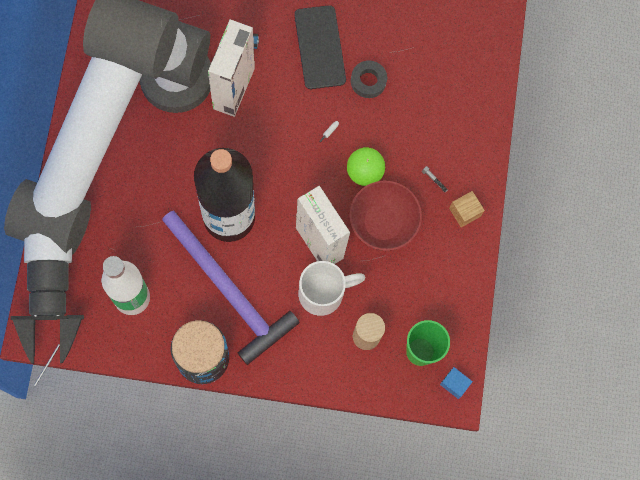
(1) distance from camera to the jar at (200,352)? Give it in m.
Solution: 1.78
(2) What's the camera depth reading for the spot at pixel (7,237)? Give it in m.
Solution: 2.16
(3) Where along the depth axis is the mug at (324,287), counting from the camera? Give it in m.
Solution: 1.94
(4) Of the spot at pixel (270,346) and the spot at pixel (601,476), which lies nearer to the camera?
Solution: spot at pixel (270,346)
(5) Tell me how far into the scene the block at (456,383) sits, measured from the camera. Give it in m.
Solution: 1.88
(6) Tell me if the spot at pixel (147,83) is nearer to the camera than 1 m. True or false?
Solution: False
(7) Compute the norm of the vector from the mug at (324,287) to the jar at (200,352). Give it in m.
Solution: 0.26
(8) Looking at this photo, what's the depth of the spot at pixel (365,345)? Give it in m.
Solution: 1.87
